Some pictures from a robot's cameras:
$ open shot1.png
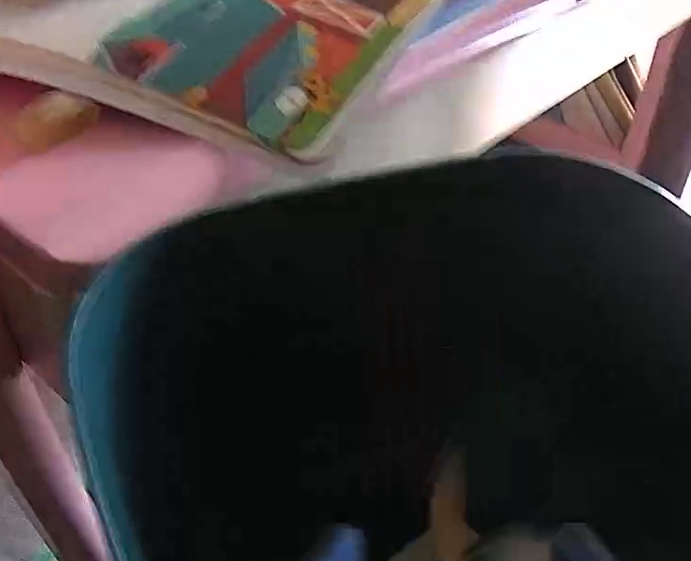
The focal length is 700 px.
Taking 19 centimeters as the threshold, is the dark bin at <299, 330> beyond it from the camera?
Yes
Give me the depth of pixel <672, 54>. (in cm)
45.1
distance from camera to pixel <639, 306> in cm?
27.1
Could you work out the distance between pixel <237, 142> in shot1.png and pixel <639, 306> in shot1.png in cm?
17.2
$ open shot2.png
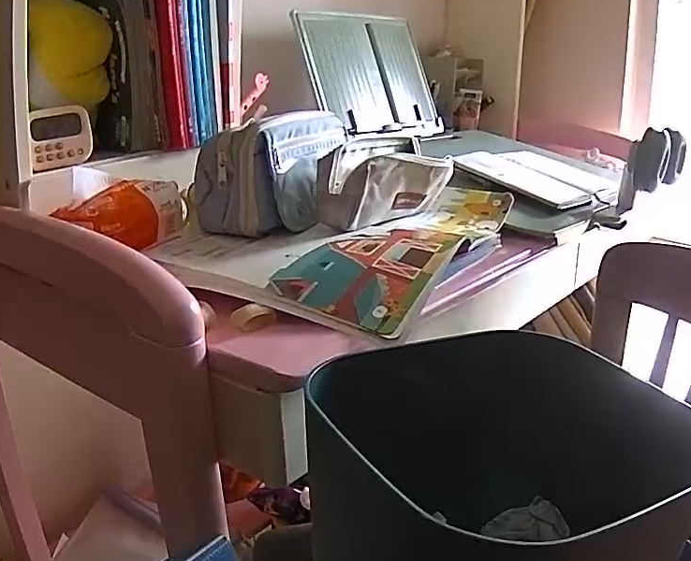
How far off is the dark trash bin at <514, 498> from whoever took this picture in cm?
54.8
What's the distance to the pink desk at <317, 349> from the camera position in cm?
49.3
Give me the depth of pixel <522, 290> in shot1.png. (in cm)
28.7
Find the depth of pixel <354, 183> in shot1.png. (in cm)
23.7
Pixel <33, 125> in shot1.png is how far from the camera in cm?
25.7
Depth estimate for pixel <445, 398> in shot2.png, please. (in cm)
51.2
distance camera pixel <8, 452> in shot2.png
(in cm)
82.6
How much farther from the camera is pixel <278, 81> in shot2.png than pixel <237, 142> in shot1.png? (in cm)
83.6
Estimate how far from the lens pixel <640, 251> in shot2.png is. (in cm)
69.8
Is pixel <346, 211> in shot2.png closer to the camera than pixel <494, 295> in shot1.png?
No
